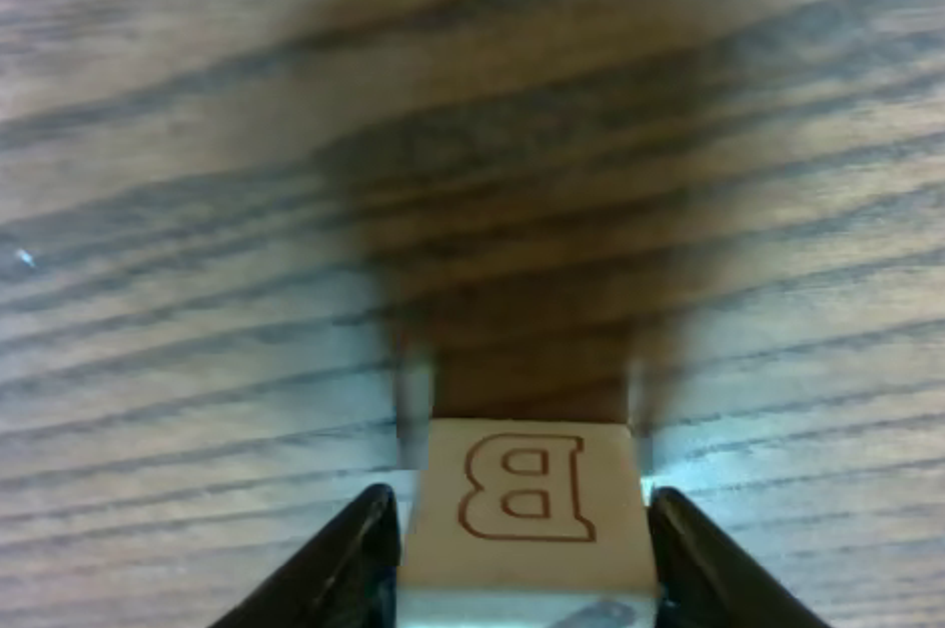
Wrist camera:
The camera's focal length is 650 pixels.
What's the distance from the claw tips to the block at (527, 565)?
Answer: Approximately 0.7 in.
